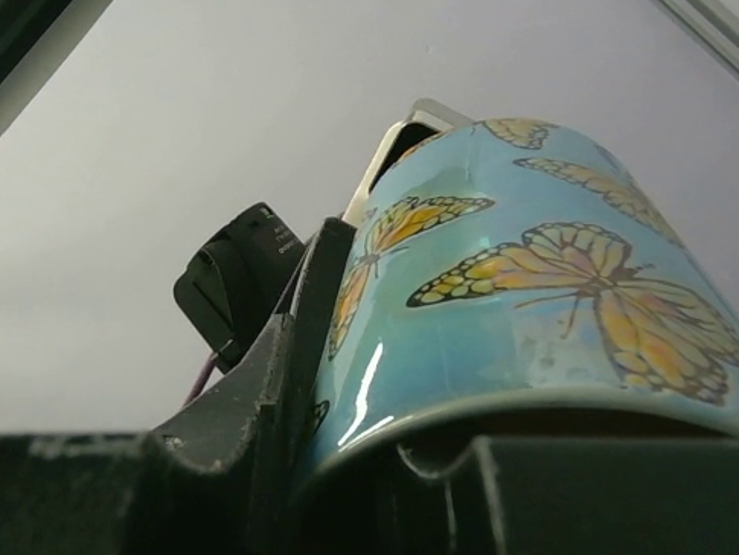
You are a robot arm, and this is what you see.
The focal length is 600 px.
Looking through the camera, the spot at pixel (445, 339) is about 8.5 centimeters away.
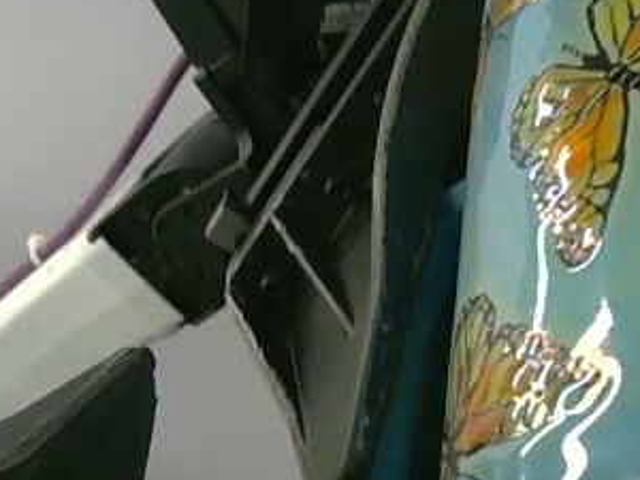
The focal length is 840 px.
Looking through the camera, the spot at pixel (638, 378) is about 7.8 centimeters away.
